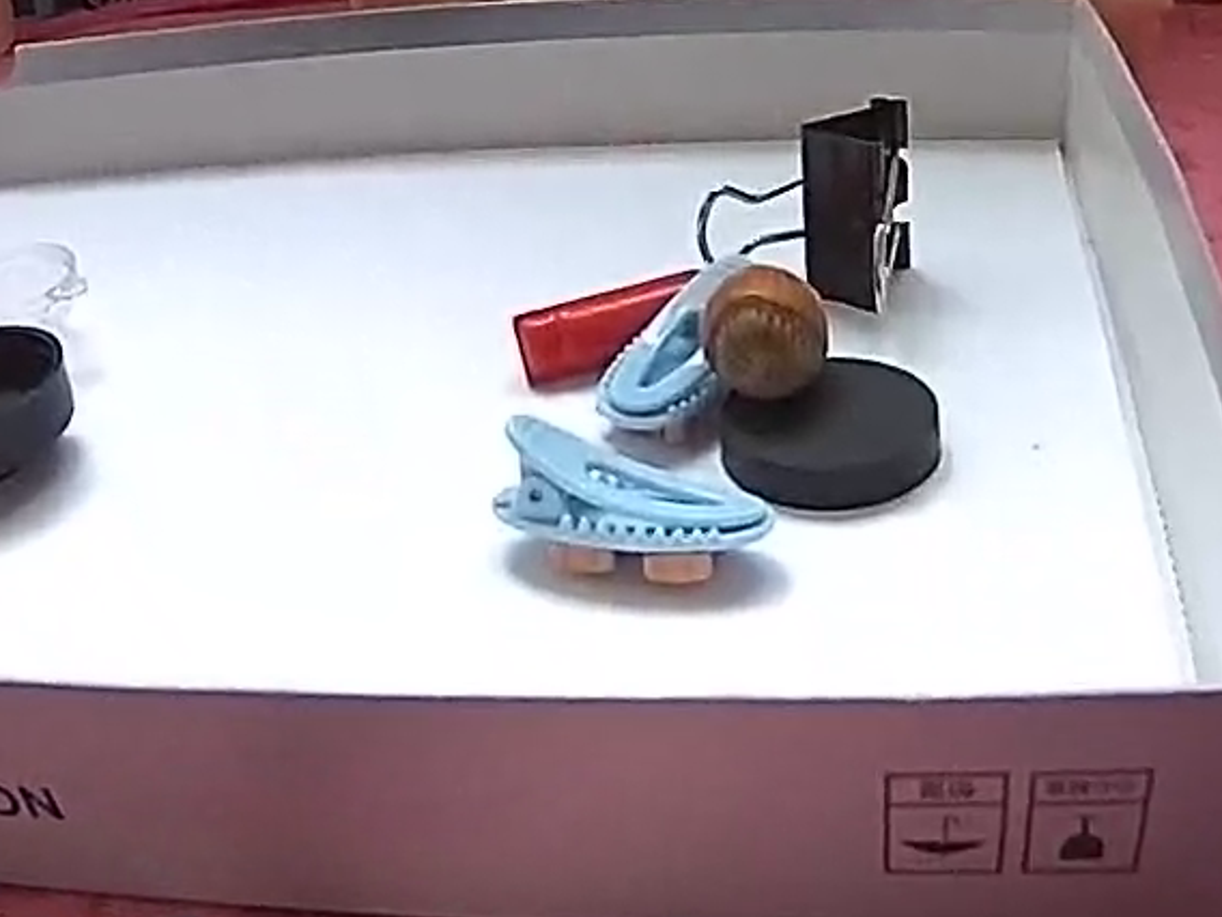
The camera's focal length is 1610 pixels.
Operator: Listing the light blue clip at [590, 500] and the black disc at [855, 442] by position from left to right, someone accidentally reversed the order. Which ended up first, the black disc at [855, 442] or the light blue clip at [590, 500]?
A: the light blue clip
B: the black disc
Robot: B
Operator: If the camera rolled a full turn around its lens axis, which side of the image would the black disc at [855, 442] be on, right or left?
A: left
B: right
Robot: B
